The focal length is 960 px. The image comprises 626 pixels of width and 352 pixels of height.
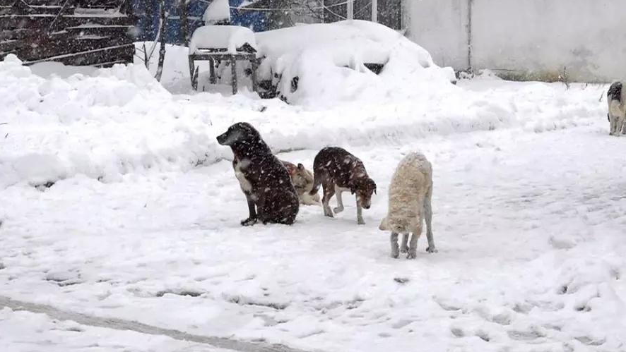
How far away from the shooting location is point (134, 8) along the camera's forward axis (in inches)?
1179

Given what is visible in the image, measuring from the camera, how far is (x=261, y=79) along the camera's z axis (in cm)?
2124

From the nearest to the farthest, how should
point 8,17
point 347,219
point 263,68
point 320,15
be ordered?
point 347,219
point 8,17
point 263,68
point 320,15

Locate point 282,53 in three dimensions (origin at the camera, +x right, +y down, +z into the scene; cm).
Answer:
(-65, -265, 2092)

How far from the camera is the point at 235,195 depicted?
11282mm

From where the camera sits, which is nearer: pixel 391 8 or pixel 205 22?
pixel 205 22

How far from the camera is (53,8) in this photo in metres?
17.7

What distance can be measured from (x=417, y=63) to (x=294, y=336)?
50.2 ft

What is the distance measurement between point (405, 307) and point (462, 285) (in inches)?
25.4

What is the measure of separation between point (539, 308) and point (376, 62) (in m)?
14.4

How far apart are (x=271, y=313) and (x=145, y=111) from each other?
8.11 meters

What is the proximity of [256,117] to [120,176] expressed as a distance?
4.59 meters

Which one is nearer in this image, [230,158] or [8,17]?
[230,158]

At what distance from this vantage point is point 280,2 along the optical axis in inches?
1019

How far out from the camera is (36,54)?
17.5m

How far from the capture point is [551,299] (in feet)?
21.5

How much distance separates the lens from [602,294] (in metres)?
6.44

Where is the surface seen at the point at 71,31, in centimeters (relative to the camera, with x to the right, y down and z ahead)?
(-446, -268, 1804)

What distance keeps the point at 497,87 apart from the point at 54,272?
60.0 ft

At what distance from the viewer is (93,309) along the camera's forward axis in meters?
6.60

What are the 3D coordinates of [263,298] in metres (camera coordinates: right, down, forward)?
(-0.35, 0.87, 6.84)

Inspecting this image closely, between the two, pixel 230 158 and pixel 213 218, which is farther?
pixel 230 158

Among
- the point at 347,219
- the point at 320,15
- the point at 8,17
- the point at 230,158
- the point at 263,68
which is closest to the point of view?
the point at 347,219
